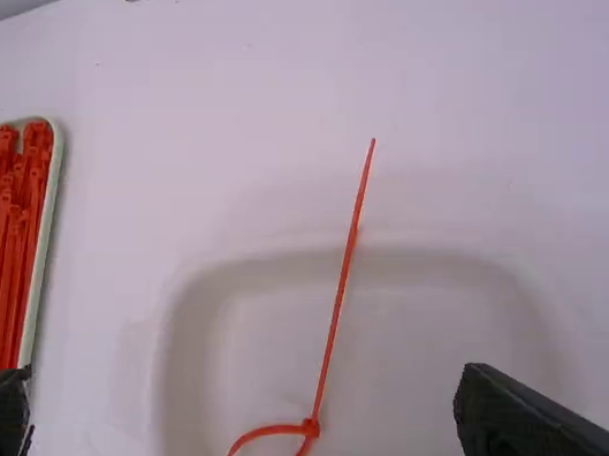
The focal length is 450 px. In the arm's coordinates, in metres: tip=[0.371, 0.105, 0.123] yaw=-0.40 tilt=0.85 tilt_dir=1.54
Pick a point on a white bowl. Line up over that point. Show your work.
White bowl: pixel (173, 337)
Where the gripper would land: (362, 383)
Error right in the image ≈ -0.093 m
Error up in the image ≈ 0.024 m
Image right, in the arm's axes = (cos(yaw), sin(yaw)) = (cos(-0.40), sin(-0.40)) = (0.921, -0.389)
Image up, in the arm's axes = (-sin(yaw), cos(yaw)) = (0.389, 0.921)
Move = error right × image right + error up × image up = -0.093 × (0.921, -0.389) + 0.024 × (0.389, 0.921) = (-0.076, 0.058) m
Target = tip + move = (0.371, 0.105) + (-0.076, 0.058) = (0.295, 0.163) m
Distance to move = √((-0.076)² + 0.058²) = 0.096 m
Lined up already (within 0.02 m)? 0.096 ≥ 0.02, so no
